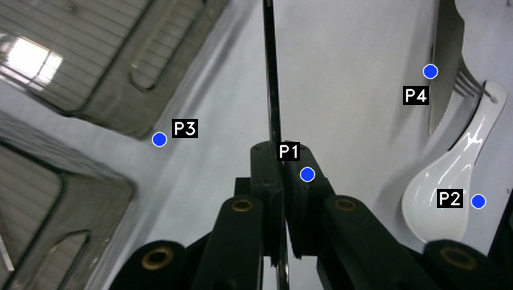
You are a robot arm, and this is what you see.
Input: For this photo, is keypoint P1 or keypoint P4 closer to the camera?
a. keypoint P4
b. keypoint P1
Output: b. keypoint P1
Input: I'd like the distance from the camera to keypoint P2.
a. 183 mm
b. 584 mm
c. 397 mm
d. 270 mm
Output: a. 183 mm
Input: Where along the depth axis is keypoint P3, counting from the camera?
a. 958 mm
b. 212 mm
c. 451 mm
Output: b. 212 mm
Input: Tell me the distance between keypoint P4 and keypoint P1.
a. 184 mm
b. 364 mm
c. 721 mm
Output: a. 184 mm
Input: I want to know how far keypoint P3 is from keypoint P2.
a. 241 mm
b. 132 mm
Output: a. 241 mm
